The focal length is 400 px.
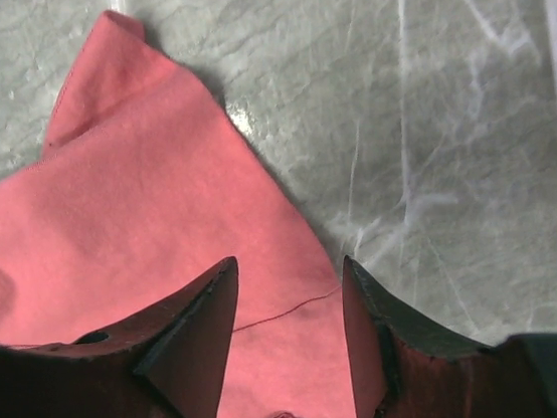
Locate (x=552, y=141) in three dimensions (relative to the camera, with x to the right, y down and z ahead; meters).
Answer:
(0.110, -0.027, 0.151)

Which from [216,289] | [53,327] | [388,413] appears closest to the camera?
[388,413]

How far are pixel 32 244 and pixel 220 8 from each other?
0.134 meters

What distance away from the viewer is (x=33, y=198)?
17.7 centimetres

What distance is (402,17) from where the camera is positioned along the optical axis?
0.483 feet

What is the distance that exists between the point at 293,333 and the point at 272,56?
0.422 ft

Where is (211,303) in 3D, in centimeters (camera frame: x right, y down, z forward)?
(-1.8, 2.6, 10.8)

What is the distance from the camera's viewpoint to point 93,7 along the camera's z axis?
0.537ft

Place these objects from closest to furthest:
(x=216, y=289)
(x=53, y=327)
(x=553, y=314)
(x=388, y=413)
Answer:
(x=388, y=413) < (x=216, y=289) < (x=553, y=314) < (x=53, y=327)

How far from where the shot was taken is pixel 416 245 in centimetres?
17.3

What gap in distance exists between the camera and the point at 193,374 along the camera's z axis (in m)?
0.092

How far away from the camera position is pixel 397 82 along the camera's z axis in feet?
0.506

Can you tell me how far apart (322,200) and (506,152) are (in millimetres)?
78

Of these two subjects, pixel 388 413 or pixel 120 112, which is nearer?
pixel 388 413

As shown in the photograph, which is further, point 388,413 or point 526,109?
point 526,109

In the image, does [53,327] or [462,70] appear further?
[53,327]

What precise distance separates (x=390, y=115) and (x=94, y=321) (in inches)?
6.98

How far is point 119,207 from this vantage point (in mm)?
180

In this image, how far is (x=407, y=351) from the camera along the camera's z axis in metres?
0.061

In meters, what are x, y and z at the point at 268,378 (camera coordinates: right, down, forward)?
(-0.005, 0.090, 0.207)

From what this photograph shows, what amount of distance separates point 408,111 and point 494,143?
37 mm

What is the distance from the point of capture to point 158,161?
173 millimetres
